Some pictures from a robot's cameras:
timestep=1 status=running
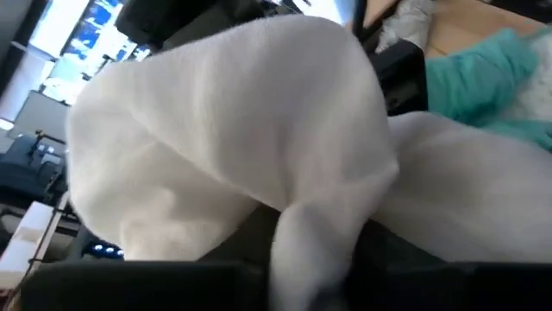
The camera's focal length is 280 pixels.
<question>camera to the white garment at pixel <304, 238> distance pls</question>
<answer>3in.</answer>
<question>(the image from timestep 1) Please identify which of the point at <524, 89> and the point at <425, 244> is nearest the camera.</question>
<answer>The point at <425, 244>.</answer>
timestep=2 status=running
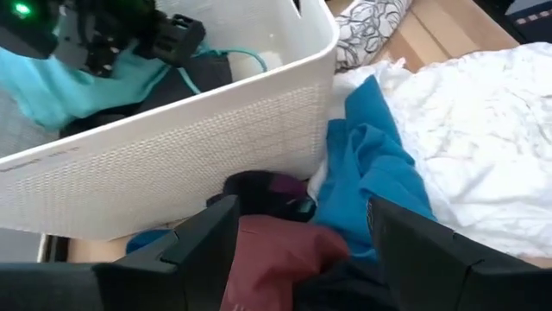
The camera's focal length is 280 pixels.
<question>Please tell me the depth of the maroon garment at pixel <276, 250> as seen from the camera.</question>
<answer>9in.</answer>
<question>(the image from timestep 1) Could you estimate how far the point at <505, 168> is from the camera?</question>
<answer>4in.</answer>
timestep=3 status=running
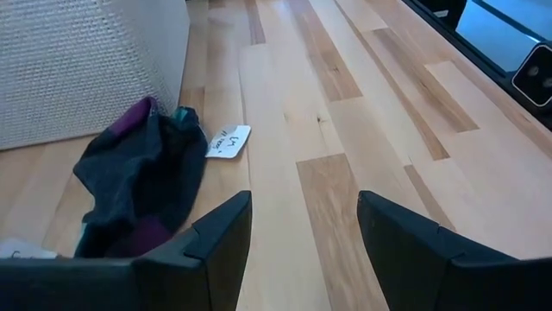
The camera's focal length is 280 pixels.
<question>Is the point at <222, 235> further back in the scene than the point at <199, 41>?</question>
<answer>No.</answer>
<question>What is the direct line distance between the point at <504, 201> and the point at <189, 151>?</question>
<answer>10in.</answer>
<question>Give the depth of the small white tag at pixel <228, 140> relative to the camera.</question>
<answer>11in.</answer>
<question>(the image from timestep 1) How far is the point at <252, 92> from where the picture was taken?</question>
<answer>3in.</answer>
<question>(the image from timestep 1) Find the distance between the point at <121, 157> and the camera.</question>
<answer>4in.</answer>
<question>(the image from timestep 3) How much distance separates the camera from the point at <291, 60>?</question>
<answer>14in.</answer>
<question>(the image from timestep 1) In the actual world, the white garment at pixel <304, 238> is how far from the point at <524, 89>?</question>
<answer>17in.</answer>
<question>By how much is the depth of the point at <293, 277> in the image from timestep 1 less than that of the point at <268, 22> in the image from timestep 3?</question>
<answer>15in.</answer>
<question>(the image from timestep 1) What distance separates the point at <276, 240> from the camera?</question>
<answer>3in.</answer>
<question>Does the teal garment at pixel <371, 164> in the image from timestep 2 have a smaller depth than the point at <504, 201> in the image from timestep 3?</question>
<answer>No.</answer>
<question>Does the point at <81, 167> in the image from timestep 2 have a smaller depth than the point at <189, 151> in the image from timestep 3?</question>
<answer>Yes.</answer>
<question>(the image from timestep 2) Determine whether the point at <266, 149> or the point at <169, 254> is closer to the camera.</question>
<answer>The point at <169, 254>.</answer>
